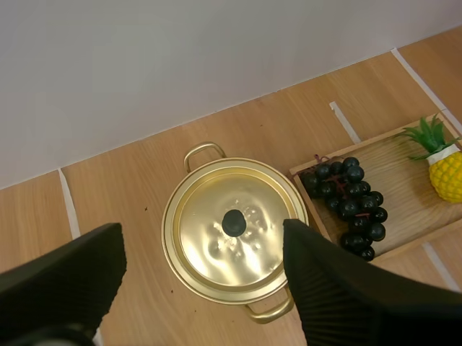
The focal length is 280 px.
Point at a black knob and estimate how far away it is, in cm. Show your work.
Position in the image: (233, 223)
Edge pixels: (221, 223), (245, 223)
Span in pixels = 245 − 221 = 24 px
True span ≈ 2.7 cm
Depth = focal length × true span ÷ span in pixels = 280 × 2.7 ÷ 24 = 31.5 cm
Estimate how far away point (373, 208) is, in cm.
34.0
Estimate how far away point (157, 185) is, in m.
0.430
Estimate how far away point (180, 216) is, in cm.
33.9
